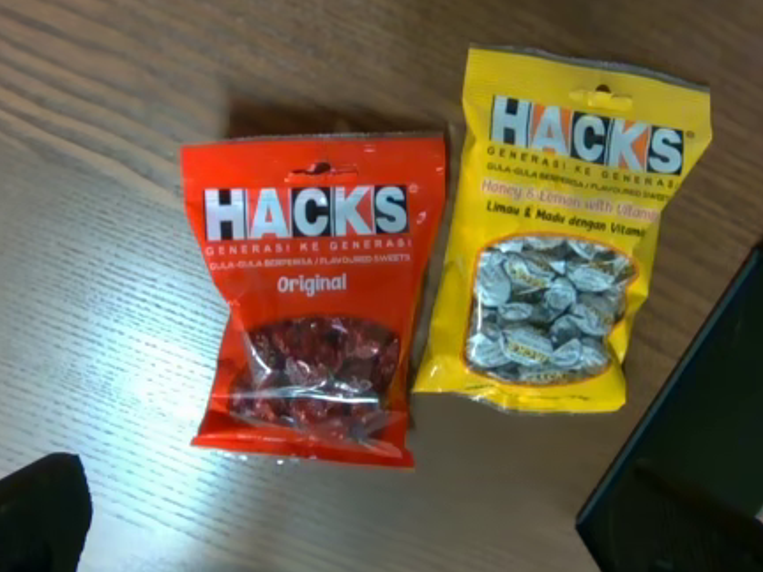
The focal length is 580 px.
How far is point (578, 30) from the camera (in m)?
0.256
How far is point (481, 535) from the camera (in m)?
0.333
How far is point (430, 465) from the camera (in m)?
0.318
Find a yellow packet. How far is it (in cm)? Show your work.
Pixel: (587, 138)
Endpoints: (539, 410), (595, 61)
Span in the image = sqrt((595 - 539)**2 + (410 - 61)**2) = 353 px
Actual span ~ 16.7 cm
Depth = focal length * actual span / span in the image = 580 * 16.7 / 353 = 27.4 cm
